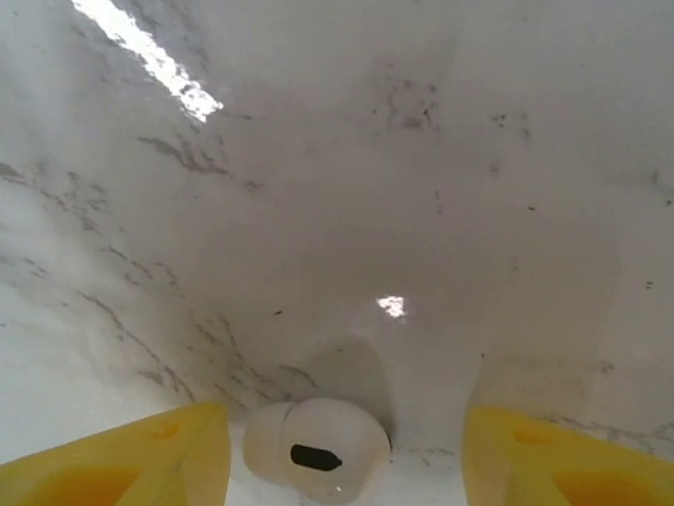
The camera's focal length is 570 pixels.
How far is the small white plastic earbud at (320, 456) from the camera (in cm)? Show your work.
Real size ~ 1.5 cm
Edges: (294, 486), (362, 410)
Size in pixels = sqrt((362 - 294)**2 + (486 - 410)**2) = 102 px
Depth = focal length * real size / size in pixels = 570 * 1.5 / 102 = 8.4 cm
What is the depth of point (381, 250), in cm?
8.0
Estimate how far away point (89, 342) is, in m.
0.094
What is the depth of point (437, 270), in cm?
8.1
